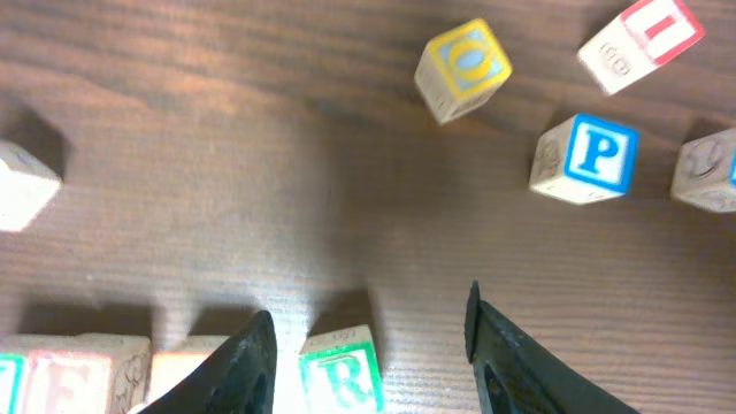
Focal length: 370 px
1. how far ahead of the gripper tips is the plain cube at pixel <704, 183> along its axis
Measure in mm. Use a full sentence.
The remaining forward travel before the fingers are even with the plain cube at pixel <704, 183> is 90 mm.
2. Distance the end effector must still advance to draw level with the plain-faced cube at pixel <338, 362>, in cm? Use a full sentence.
The approach-axis offset between the TCP and the plain-faced cube at pixel <338, 362> is 3.3 cm.
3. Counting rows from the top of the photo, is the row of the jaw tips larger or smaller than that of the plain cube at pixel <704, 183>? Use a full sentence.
The row number is larger for the jaw tips.
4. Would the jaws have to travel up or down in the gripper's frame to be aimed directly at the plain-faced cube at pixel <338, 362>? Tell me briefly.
Shift down.
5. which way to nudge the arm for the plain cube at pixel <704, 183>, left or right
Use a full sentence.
The plain cube at pixel <704, 183> is positioned to the gripper's right.
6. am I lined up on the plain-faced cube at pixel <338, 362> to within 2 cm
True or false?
false
